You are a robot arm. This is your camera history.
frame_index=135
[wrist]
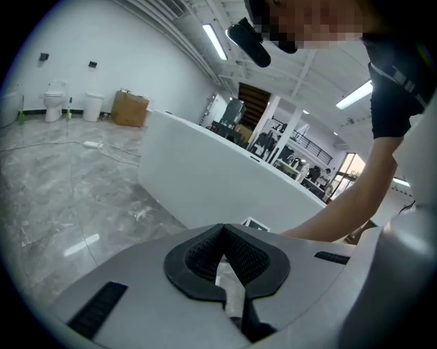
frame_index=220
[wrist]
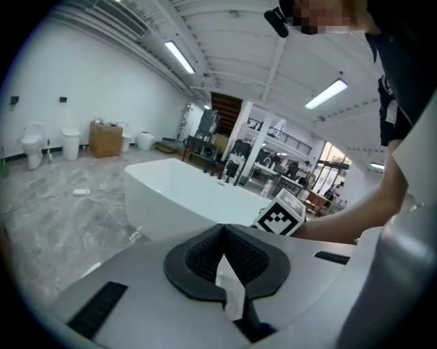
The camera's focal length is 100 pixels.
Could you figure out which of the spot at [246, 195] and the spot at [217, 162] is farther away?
The spot at [217, 162] is more distant.

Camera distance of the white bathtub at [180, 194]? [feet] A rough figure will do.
Close to 4 feet.

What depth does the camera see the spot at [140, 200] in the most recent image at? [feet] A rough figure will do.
About 2 feet from the camera.

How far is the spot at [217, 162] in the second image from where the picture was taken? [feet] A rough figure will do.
I'd estimate 11 feet.

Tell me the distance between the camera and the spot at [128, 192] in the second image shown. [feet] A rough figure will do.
The camera is 2 feet from the spot at [128, 192] in the second image shown.

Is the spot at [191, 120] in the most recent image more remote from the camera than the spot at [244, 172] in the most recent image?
Yep

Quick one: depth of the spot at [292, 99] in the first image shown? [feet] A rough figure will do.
8 feet or so.

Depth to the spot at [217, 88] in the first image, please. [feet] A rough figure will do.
About 13 feet from the camera.

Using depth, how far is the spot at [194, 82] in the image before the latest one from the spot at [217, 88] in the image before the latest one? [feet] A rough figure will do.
Close to 5 feet.

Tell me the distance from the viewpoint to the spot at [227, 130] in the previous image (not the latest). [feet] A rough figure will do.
The camera is 9 feet from the spot at [227, 130] in the previous image (not the latest).

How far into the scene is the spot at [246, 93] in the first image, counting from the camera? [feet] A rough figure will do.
It's 11 feet away.

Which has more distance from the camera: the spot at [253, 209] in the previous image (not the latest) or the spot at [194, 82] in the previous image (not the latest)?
The spot at [194, 82] in the previous image (not the latest) sits farther back.

